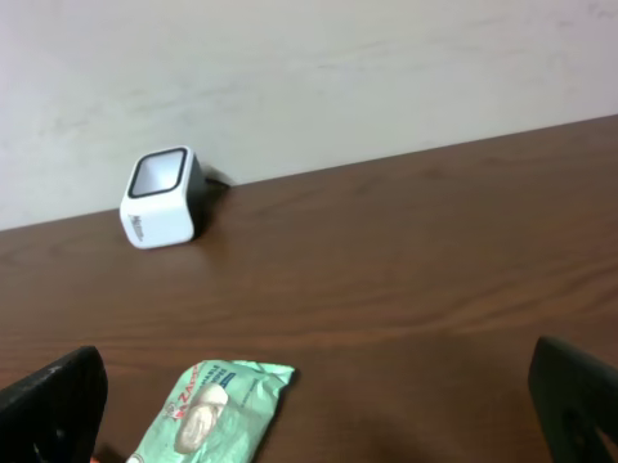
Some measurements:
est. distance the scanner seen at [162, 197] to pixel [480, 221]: 14.0 inches
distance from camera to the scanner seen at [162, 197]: 19.4 inches
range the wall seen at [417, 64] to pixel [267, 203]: 10.5 inches
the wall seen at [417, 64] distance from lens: 21.1 inches
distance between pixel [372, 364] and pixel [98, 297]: 12.7 inches
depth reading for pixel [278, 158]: 24.1 inches
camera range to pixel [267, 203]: 22.3 inches
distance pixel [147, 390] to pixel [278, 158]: 14.8 inches
